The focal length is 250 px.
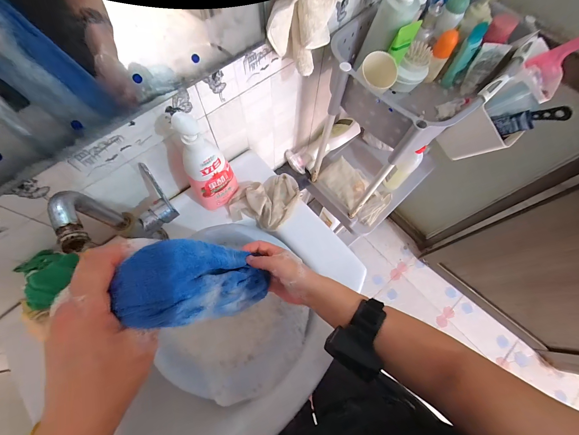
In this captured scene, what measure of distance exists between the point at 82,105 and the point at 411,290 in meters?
1.428

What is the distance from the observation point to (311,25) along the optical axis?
1.257 ft

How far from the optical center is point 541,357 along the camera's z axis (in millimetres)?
1167

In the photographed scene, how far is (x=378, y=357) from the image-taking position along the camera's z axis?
323 mm

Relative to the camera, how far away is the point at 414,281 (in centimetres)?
130.0

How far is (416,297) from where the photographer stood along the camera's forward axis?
4.172 ft

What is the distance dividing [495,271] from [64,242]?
4.547 feet

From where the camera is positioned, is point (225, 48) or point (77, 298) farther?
point (225, 48)

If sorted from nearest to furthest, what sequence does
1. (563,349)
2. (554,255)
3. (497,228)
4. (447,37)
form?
(447,37) < (554,255) < (497,228) < (563,349)

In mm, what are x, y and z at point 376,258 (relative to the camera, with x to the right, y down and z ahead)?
(467, 220, 1342)

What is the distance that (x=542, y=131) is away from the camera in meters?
0.619

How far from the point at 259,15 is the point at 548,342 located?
1.629 metres

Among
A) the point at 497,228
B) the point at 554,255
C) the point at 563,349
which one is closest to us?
the point at 554,255

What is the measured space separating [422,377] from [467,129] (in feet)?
1.502

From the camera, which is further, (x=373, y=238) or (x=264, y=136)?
(x=373, y=238)

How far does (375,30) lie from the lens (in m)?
0.497

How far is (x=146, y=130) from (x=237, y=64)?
0.593ft

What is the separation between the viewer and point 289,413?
1.316 feet

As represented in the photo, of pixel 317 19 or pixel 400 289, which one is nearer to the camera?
pixel 317 19

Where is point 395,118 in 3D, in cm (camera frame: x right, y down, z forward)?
(19.0, -17.8, 44.8)

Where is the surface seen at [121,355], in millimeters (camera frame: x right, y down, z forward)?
(-115, 94, 171)

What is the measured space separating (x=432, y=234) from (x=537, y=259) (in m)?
0.481

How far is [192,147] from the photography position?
14.60 inches
